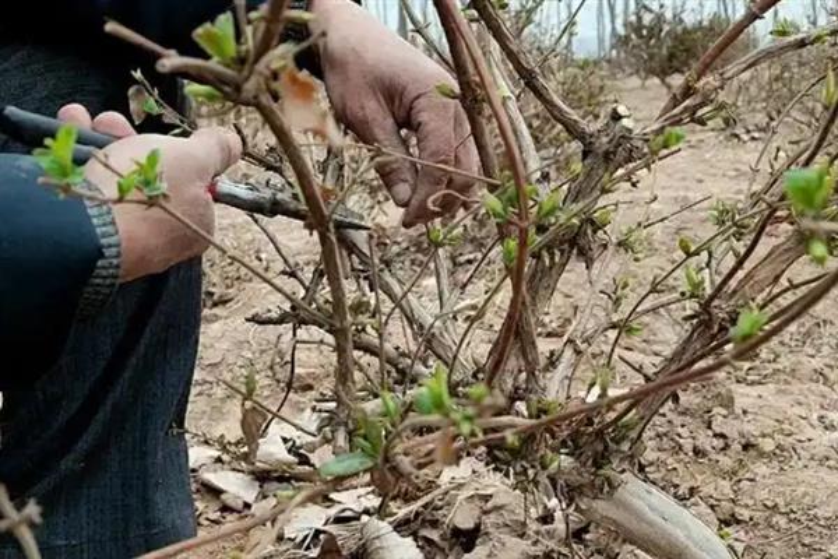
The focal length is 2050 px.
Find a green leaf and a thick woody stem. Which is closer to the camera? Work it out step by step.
Green leaf: at (60, 157), depth ≈ 116.7 cm
Thick woody stem: at (326, 248), depth ≈ 132.0 cm
Comparison: 116.7 < 132.0
Answer: green leaf
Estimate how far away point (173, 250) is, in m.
1.473
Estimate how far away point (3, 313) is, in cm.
144.8
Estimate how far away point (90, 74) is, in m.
1.837
